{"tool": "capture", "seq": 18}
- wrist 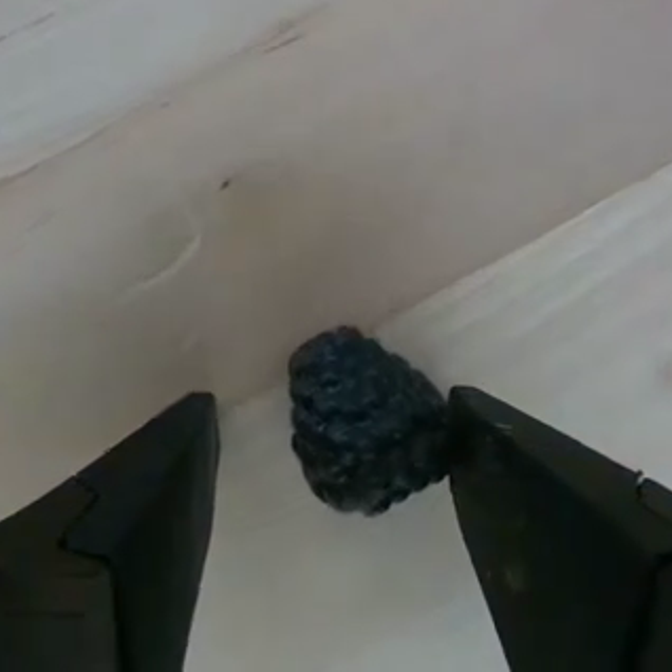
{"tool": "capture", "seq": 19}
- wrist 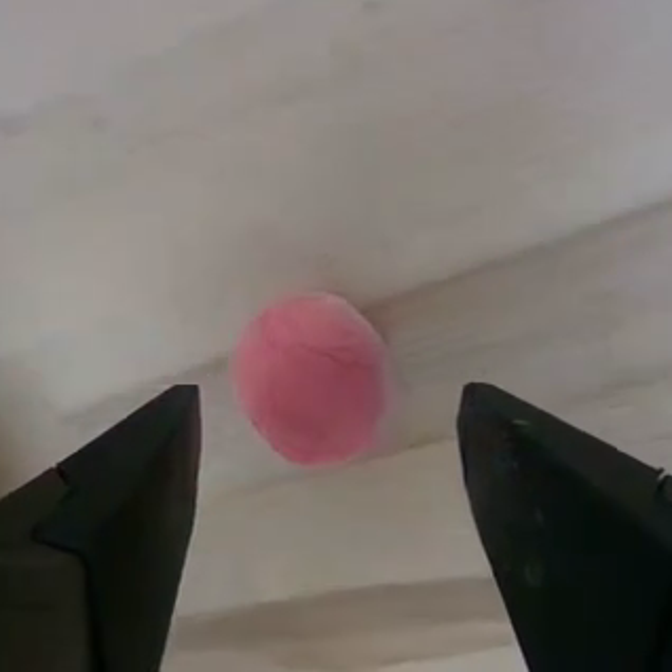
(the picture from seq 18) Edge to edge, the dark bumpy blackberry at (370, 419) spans 0.022m.
